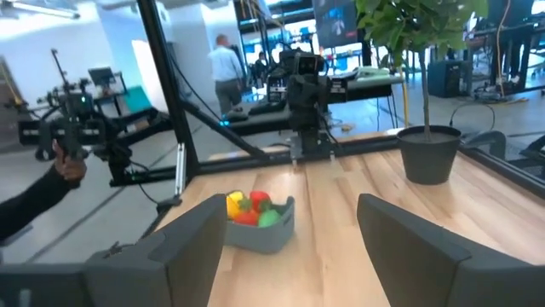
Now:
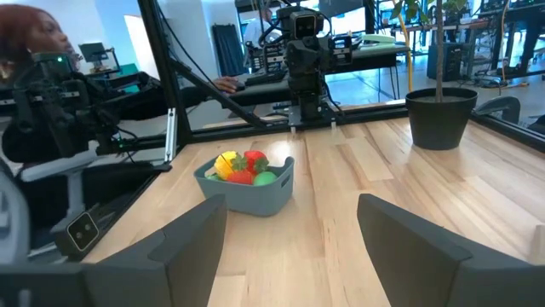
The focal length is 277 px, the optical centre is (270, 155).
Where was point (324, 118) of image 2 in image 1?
[324, 151]
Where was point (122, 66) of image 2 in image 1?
[129, 89]
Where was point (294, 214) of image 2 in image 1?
[295, 251]
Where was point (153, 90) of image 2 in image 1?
[162, 124]
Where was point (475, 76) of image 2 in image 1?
[475, 92]
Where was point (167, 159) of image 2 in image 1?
[177, 192]
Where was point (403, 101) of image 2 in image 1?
[396, 132]
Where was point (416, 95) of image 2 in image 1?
[407, 132]
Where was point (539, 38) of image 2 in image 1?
[536, 54]
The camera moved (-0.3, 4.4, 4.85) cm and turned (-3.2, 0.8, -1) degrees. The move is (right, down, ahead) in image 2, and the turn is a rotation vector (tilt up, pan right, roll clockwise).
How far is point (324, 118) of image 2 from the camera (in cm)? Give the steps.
Match in image 1: (324, 151)
Lens distortion: small
Without the rotation = (324, 151) rotated by (3.2, -0.8, 1) degrees = (320, 136)
Shift in y = 136 - 118 = 18 px
Pixels from centre = 136 - 155 = -19 px
Depth = (focal length * move down - pixels from centre * move ahead) / shift = (277 * 4.4 - (-19) * 4.85) / 18 = (1218.8 - (-92.15)) / 18 = 1310.95 / 18 = 72.8 cm
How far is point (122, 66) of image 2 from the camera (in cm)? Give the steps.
Match in image 1: (129, 89)
Lens distortion: small
Without the rotation = (129, 89) rotated by (3.2, -0.8, 1) degrees = (123, 69)
Shift in y = 69 - 66 = 3 px, too small to triangulate
Estimated depth ≈ 477.2 cm
